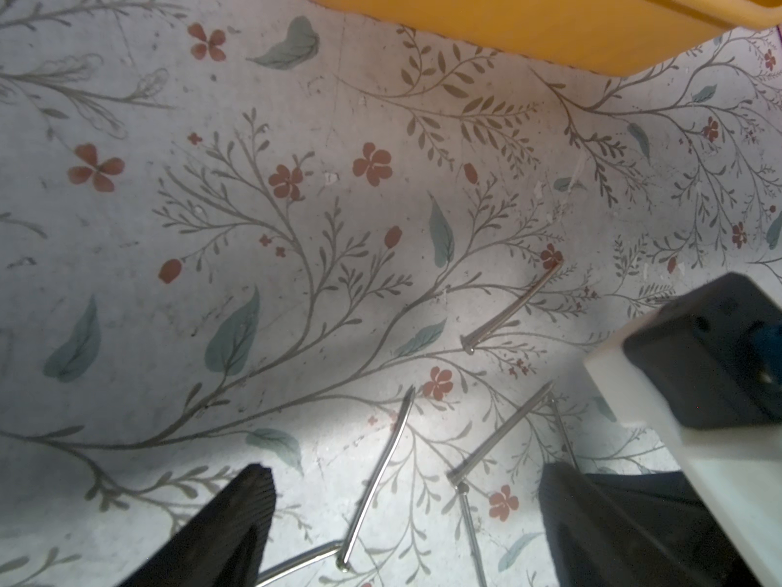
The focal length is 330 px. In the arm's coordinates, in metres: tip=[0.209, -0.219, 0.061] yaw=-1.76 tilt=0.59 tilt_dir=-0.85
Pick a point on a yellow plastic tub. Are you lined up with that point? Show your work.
Yellow plastic tub: at (610, 37)
Going straight down, the gripper lands at: (360, 419)
Error right in the image ≈ 0.102 m
Error up in the image ≈ 0.154 m
Image right, in the arm's axes = (cos(yaw), sin(yaw)) = (cos(-1.76), sin(-1.76)) = (-0.188, -0.982)
Image up, in the arm's axes = (-sin(yaw), cos(yaw)) = (0.982, -0.188)
Move = error right × image right + error up × image up = 0.102 × (-0.188, -0.982) + 0.154 × (0.982, -0.188) = (0.132, -0.129) m
Target = tip + move = (0.209, -0.219) + (0.132, -0.129) = (0.341, -0.348) m
Length of the move = √(0.132² + (-0.129)²) = 0.185 m
Lined up (within 0.02 m)? 0.185 ≥ 0.02, so no
